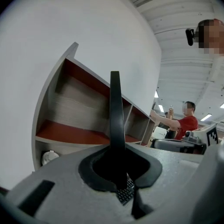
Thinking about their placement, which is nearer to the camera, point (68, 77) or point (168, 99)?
point (68, 77)

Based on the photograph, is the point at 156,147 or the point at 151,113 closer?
the point at 156,147

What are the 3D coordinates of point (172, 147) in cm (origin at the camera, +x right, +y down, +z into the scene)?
(13.2, 8.1, 10.2)

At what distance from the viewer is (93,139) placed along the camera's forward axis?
0.830 ft

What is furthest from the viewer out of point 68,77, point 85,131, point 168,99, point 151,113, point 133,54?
point 168,99

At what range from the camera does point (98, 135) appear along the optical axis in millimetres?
313

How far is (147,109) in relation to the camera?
0.760 m

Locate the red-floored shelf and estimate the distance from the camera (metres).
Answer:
[76, 131], 0.260 metres

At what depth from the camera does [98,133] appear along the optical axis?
0.343m

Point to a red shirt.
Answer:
(183,124)

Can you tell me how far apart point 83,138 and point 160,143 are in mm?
245

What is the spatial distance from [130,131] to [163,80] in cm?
242.1

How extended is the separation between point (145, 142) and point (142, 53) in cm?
98.1

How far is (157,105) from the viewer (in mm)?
3463

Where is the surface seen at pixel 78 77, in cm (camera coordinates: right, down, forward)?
(-13.0, -13.1, 22.9)

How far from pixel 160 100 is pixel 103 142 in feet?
13.149

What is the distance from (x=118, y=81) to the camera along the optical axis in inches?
4.14

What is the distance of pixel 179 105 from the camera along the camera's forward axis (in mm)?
2483

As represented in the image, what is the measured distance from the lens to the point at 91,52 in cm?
25.2
